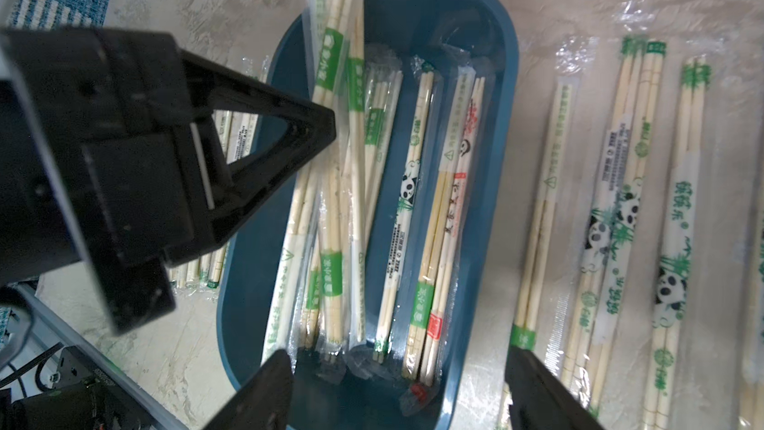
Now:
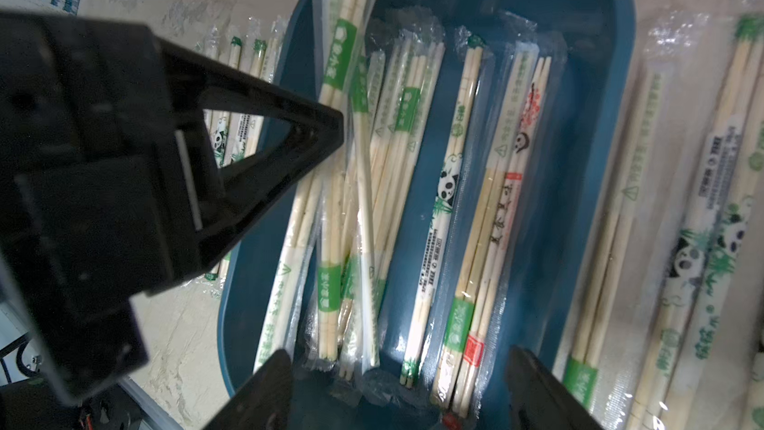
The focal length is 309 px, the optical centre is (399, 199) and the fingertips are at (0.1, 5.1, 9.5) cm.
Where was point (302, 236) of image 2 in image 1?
[303, 224]
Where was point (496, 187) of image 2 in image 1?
[447, 185]
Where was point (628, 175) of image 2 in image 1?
[548, 168]
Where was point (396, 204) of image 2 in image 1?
[368, 206]
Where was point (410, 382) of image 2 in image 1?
[381, 358]
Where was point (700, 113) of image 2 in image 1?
[600, 115]
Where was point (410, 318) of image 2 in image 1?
[380, 302]
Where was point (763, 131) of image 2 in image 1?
[644, 125]
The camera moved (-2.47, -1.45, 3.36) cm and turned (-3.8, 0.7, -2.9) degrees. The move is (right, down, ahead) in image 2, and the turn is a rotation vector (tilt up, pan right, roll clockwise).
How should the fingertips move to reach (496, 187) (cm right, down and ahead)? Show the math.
Same point in image 1: (447, 185)
Lens distortion: small
Without the rotation = (447, 185) rotated by (3.8, -0.7, 2.9) degrees = (445, 167)
Shift in x = 445 − 496 = -51 px
Pixels from centre = 445 − 399 = 46 px
Depth = (focal length × move right − pixels from centre × move ahead) ÷ shift = (309 × (-2.47) − 46 × 3.36) ÷ (-51) = (-763.23 − 154.56) ÷ (-51) = -917.79 ÷ (-51) = 18.0 cm
Right of the camera = (x − centre x) × depth ÷ focal length = (496 − 399) × 18.0 ÷ 309 = 5.7 cm
Down from the camera = (y − centre y) × depth ÷ focal length = (187 − 199) × 18.0 ÷ 309 = -0.7 cm
From the fingertips = (right, down, depth) − fingertips = (5.7, -0.7, 18.0) − (0.1, 5.1, 9.5) = (5.6, -5.8, 8.5) cm
Between the fingers? no
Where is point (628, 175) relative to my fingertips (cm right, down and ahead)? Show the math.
Same point in image 1: (548, 168)
Lens distortion: small
Without the rotation = (548, 168) rotated by (3.8, -0.7, 2.9) degrees = (546, 155)
Shift in x = 546 − 628 = -82 px
Pixels from centre = 546 − 399 = 147 px
Depth = (focal length × move right − pixels from centre × move ahead) ÷ shift = (309 × (-2.47) − 147 × 3.36) ÷ (-82) = (-763.23 − 493.92) ÷ (-82) = -1257.15 ÷ (-82) = 15.3 cm
Right of the camera = (x − centre x) × depth ÷ focal length = (628 − 399) × 15.3 ÷ 309 = 11.3 cm
Down from the camera = (y − centre y) × depth ÷ focal length = (175 − 199) × 15.3 ÷ 309 = -1.2 cm
From the fingertips = (right, down, depth) − fingertips = (11.3, -1.2, 15.3) − (0.1, 5.1, 9.5) = (11.2, -6.3, 5.8) cm
Between the fingers? no
